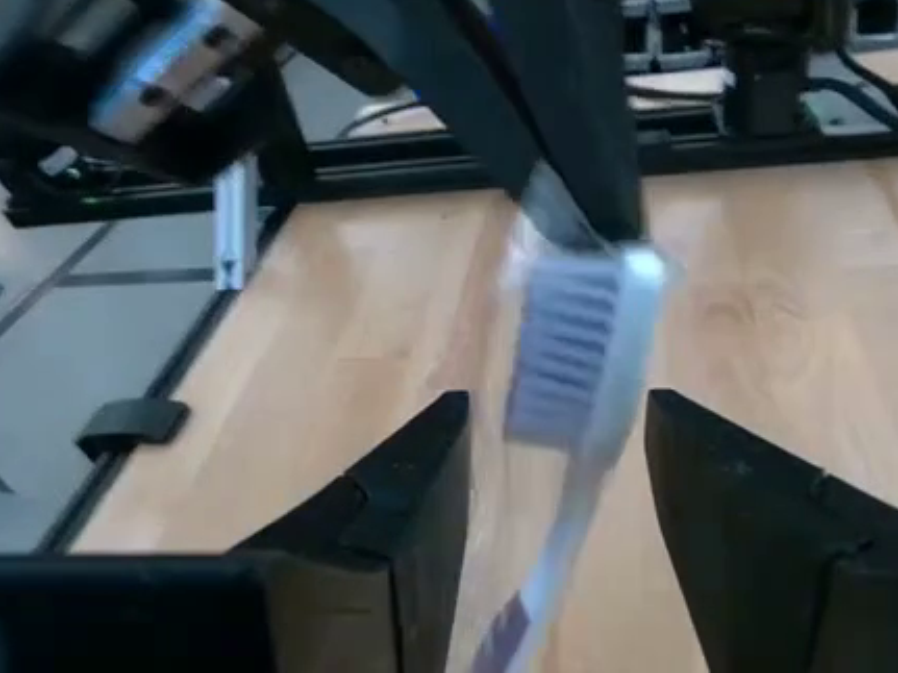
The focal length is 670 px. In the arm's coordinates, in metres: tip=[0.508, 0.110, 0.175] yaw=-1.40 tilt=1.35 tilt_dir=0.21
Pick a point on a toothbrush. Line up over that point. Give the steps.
Toothbrush: pixel (592, 290)
Spot straight below the gripper: (555, 414)
Offset right in the picture ≈ 0.008 m
Offset up in the picture ≈ -0.011 m (measured in the arm's xy plane; from this camera angle, the point appears above the landing spot)
Picture right, in the arm's axes = (cos(yaw), sin(yaw)) = (cos(-1.40), sin(-1.40)) = (0.170, -0.985)
Picture up, in the arm's axes = (-sin(yaw), cos(yaw)) = (0.985, 0.170)
Move = offset right × picture right + offset up × picture up = 0.008 × (0.170, -0.985) + (-0.011) × (0.985, 0.170) = (-0.009, -0.010) m
New position = tip + move = (0.508, 0.110) + (-0.009, -0.010) = (0.499, 0.100) m
Length of the move = √((-0.009)² + (-0.010)²) = 0.013 m
Already lined up (within 0.02 m)? 0.013 < 0.02, so yes
